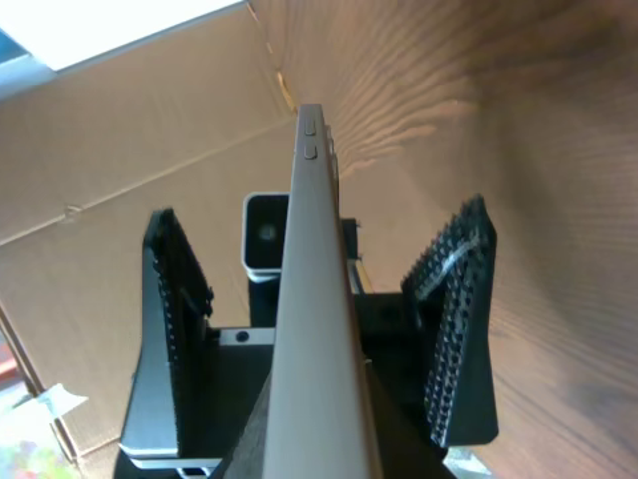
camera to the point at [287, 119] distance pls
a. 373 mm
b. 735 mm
b. 735 mm
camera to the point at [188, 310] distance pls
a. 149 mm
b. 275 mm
a. 149 mm
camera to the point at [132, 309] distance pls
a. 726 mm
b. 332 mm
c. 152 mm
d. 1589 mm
a. 726 mm
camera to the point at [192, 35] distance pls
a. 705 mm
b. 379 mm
a. 705 mm
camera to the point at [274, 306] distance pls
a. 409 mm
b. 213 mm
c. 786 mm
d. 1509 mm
b. 213 mm
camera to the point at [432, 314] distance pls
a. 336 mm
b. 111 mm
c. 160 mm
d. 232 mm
c. 160 mm
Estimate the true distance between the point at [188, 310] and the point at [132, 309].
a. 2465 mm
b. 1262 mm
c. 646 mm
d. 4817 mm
c. 646 mm
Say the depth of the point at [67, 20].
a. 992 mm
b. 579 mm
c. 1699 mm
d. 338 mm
b. 579 mm
